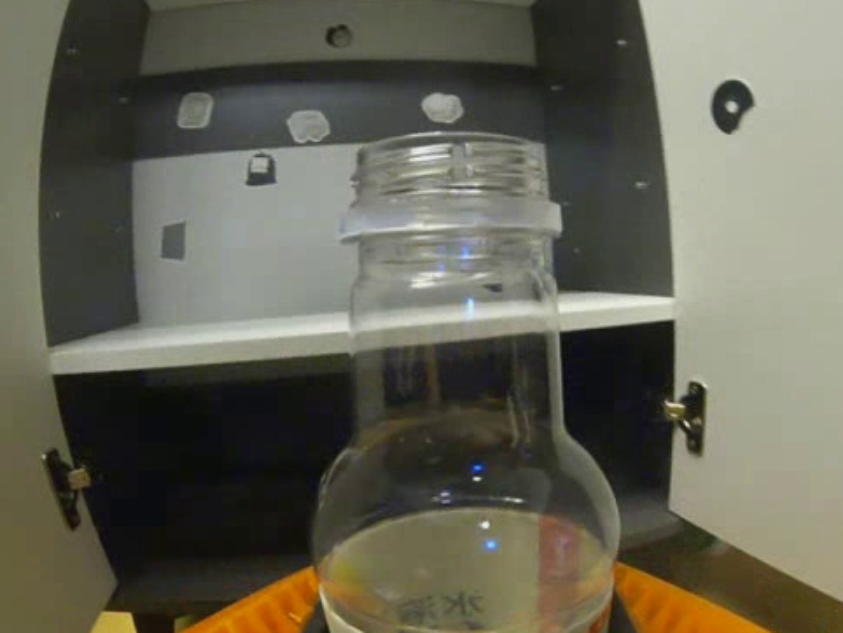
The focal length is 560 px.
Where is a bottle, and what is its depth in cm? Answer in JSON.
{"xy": [469, 520], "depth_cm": 9.2}
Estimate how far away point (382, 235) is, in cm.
9.3
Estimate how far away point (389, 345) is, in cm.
9.7
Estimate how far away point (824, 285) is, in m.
0.27
